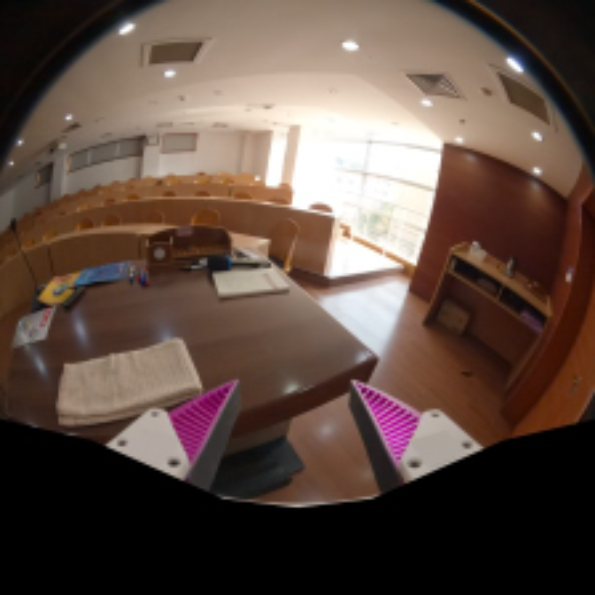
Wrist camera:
Operator: How far into the scene is the point at x=301, y=208, counting from the camera? (in meters)
Robot: 2.77
Operator: How far into the scene is the counter at x=266, y=341, counting from the camera? (in meters)
Robot: 0.59
Operator: How far into the scene is the point at x=325, y=362, counting from the camera? (in meters)
Robot: 0.56
Operator: How far into the scene is the point at x=139, y=343, counting from the camera? (in meters)
Robot: 0.49
